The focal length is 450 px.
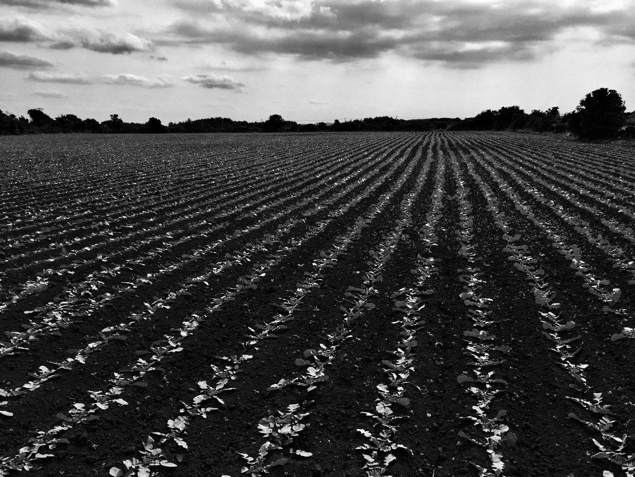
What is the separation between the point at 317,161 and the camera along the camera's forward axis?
33406 mm

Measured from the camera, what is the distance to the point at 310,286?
9.18 metres

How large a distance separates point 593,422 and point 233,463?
4.05 meters

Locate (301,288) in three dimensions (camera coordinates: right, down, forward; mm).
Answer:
(-330, 1020, 9172)

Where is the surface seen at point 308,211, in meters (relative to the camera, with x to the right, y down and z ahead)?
(-0.31, -0.96, 15.93)

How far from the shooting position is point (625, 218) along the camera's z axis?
13805 mm

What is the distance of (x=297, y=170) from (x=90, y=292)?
20.1 meters

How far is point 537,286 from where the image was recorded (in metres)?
8.85

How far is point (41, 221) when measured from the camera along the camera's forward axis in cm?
1430

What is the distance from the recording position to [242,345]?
700 centimetres

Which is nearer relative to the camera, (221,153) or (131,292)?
(131,292)

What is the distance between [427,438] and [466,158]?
31.9m

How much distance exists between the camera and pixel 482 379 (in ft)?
19.5

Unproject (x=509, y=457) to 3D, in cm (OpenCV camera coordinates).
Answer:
(199, 227, 466)

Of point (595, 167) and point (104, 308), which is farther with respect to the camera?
point (595, 167)

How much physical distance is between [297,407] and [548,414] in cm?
299

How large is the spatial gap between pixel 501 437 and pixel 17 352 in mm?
6687

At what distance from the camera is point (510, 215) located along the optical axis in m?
15.0

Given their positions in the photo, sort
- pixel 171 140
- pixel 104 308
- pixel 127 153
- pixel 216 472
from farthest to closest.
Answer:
pixel 171 140, pixel 127 153, pixel 104 308, pixel 216 472

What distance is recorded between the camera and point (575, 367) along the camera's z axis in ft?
20.0

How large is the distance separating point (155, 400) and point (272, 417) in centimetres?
157

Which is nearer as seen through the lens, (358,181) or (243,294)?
(243,294)

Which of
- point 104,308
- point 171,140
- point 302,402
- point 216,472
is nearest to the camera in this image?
point 216,472
